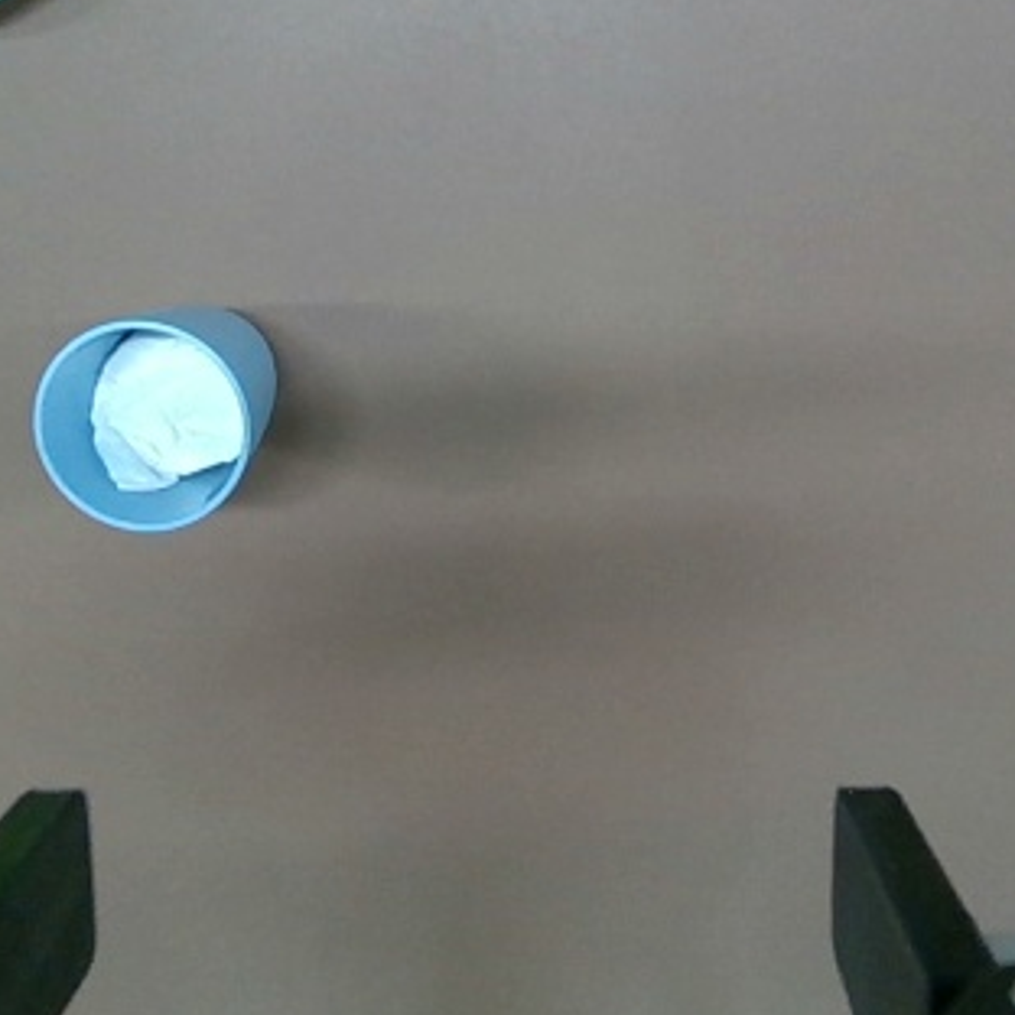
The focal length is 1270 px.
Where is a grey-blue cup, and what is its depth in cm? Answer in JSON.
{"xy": [63, 431], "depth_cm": 47.4}
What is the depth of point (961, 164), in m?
0.54
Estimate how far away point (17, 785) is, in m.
0.59
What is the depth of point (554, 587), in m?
0.57
